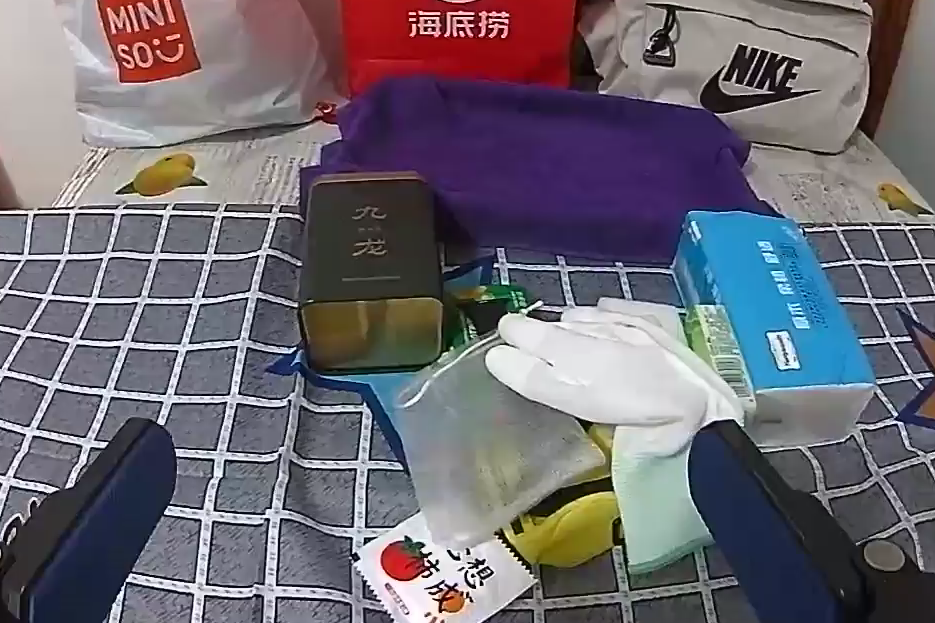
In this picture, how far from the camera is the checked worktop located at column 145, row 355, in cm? 35.8 centimeters from the camera.
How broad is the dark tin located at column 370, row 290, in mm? 78 millimeters
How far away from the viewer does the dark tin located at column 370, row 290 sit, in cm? 32.4 centimeters, roughly.
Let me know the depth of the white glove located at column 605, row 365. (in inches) 10.9 inches, roughly.
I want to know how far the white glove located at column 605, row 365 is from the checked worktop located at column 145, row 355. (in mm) roughly 276 millimeters
